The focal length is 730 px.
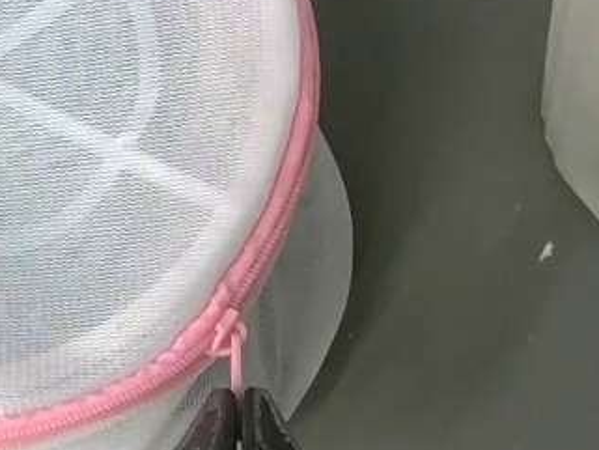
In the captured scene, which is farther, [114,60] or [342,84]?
[342,84]

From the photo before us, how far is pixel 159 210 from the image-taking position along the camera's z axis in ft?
0.485

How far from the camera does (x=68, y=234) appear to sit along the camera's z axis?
0.147 m

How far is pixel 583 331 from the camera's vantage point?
23.6cm

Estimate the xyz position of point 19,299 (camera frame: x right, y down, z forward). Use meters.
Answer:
(-0.055, 0.015, 0.140)

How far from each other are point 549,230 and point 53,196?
0.161 m

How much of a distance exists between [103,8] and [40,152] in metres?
0.034

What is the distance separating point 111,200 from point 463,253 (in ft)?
0.445

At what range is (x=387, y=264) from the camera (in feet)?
0.827

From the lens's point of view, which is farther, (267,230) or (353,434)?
(353,434)

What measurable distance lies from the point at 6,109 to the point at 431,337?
0.503 feet

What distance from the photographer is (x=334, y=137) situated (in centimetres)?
26.1

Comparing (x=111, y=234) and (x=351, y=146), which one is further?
(x=351, y=146)

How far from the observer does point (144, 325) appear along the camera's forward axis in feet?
0.456

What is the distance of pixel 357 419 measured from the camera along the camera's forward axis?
249 millimetres

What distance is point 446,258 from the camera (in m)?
0.248

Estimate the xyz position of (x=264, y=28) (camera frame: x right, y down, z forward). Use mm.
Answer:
(-8, -40, 156)

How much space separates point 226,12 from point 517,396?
0.155m

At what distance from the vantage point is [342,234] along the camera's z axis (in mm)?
252

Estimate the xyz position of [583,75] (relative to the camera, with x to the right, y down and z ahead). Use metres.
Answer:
(0.054, -0.028, 0.145)

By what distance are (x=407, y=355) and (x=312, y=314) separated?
1.41 inches
